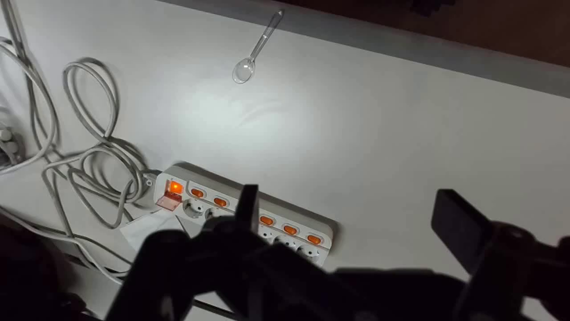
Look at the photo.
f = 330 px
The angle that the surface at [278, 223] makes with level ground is 5°.
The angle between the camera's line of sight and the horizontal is 65°.
